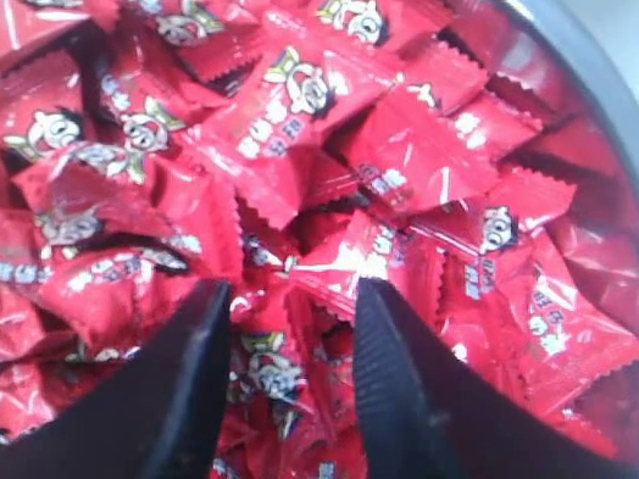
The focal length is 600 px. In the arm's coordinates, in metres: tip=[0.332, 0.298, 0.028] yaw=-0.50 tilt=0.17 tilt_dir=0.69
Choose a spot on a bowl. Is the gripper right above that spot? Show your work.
Bowl: pixel (510, 24)
Spot straight below the gripper: (292, 302)
Error right in the picture: about 0.044 m
Error up in the picture: about 0.058 m
Picture right, in the arm's axes = (cos(yaw), sin(yaw)) = (cos(-0.50), sin(-0.50)) = (0.878, -0.479)
Picture up, in the arm's axes = (-sin(yaw), cos(yaw)) = (0.479, 0.878)
Move = error right * picture right + error up * picture up = 0.044 * (0.878, -0.479) + 0.058 * (0.479, 0.878) = (0.066, 0.030) m
Goal = tip + move = (0.332, 0.298) + (0.066, 0.030) = (0.398, 0.328) m
Length of the move = sqrt(0.066^2 + 0.030^2) = 0.072 m
Lined up (within 0.02 m)? 0.072 >= 0.02, so no
